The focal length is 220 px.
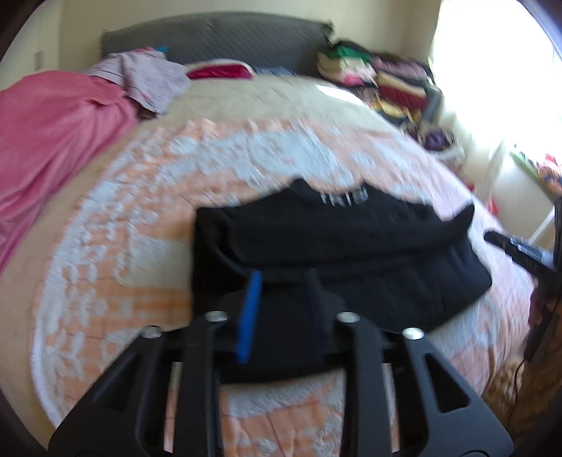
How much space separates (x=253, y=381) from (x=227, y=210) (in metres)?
0.196

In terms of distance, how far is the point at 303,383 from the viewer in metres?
0.151

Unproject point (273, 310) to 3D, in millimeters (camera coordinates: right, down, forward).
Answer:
(-6, 75, 177)

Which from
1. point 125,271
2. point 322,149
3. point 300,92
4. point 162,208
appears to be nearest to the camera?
point 125,271

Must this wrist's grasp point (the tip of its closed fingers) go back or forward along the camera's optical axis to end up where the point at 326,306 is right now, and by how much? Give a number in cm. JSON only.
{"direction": "back", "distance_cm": 4.8}

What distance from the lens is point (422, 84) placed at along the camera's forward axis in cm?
130.1

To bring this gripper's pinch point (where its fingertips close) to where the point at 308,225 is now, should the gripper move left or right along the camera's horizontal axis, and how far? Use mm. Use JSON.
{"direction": "right", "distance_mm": 33}

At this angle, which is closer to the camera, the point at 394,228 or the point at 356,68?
the point at 394,228

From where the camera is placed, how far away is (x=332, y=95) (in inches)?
40.30

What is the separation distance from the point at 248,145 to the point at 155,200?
23.5 cm

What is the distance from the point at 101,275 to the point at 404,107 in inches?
79.90

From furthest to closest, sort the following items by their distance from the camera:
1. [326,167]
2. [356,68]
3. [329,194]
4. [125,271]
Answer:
[356,68]
[326,167]
[329,194]
[125,271]

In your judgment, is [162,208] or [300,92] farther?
[300,92]

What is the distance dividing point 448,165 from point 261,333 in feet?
5.432

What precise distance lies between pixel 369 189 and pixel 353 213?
7.6 cm

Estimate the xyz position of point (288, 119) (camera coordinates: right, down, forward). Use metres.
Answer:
(0.023, -0.319, 0.608)

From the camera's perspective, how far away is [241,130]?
1.627 feet

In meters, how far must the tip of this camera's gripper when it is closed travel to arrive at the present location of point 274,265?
0.078

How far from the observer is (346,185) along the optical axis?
0.380m

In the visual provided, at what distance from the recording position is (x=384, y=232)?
26.9cm

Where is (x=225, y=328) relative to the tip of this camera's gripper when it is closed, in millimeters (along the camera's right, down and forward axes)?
(-20, 3, -60)

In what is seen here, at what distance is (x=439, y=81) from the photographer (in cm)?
127.2

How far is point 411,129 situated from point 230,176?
1.631m

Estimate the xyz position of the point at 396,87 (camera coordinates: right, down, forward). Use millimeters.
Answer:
(926, -1097, 1304)

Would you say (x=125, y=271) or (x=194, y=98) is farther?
(x=194, y=98)

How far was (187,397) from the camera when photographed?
0.038 meters

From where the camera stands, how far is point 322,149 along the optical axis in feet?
1.548
